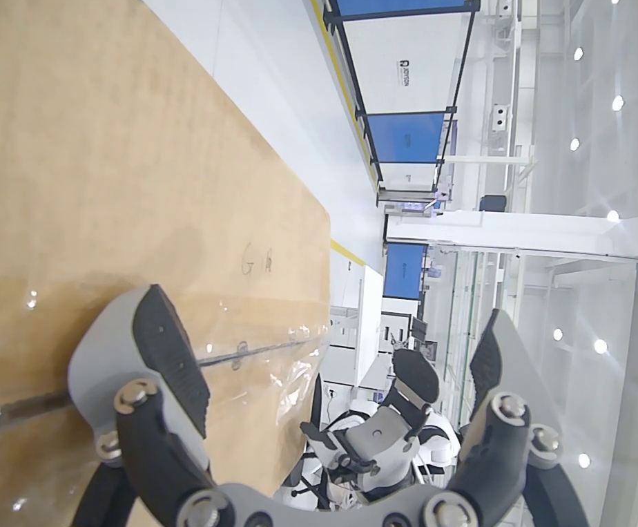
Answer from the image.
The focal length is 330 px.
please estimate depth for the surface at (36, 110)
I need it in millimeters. 76 millimetres
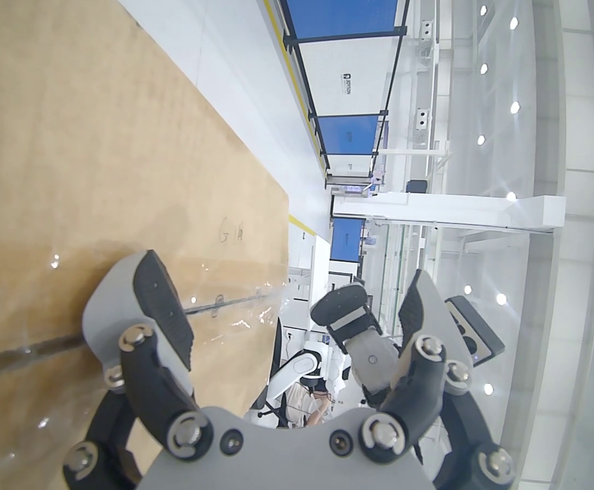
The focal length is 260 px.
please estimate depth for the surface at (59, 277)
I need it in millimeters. 74 millimetres
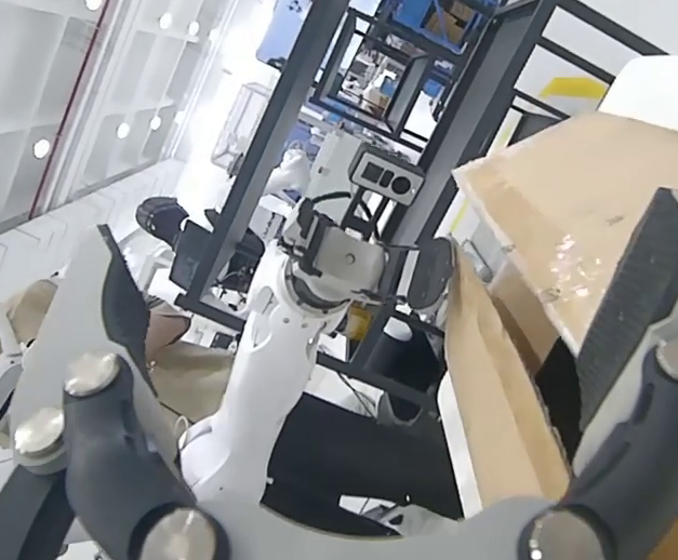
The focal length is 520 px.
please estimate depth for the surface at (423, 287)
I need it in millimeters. 387 millimetres
